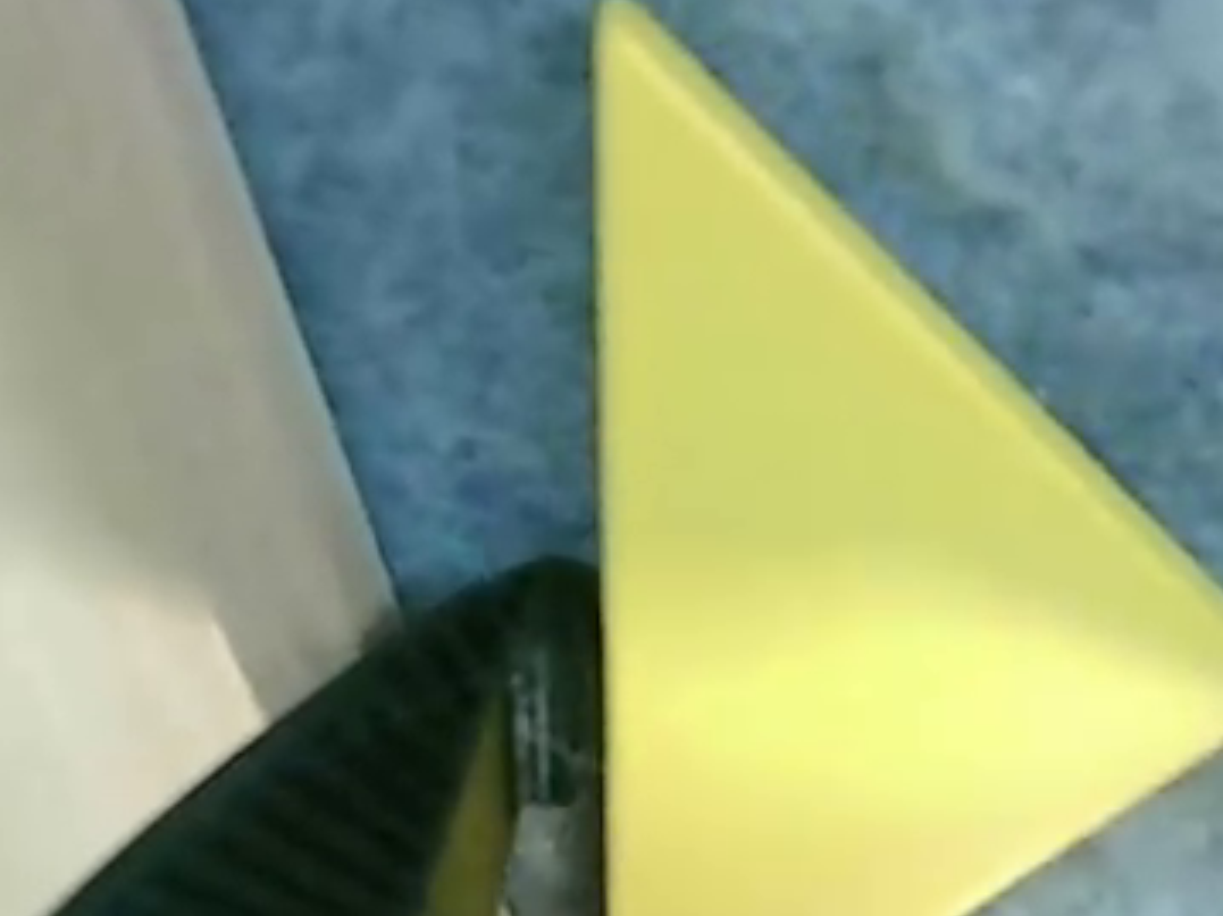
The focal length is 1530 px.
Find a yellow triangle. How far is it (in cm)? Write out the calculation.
Pixel: (914, 655)
Endpoints: (605, 565), (1184, 554)
Apparent size = √((1184 - 605)² + (565 - 554)²) = 579 px
True size ≈ 4.1 cm
Distance = focal length · true size / apparent size = 1530 · 4.1 / 579 = 10.8 cm
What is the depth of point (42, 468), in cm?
11.2
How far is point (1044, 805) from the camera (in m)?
0.113
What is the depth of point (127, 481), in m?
0.112
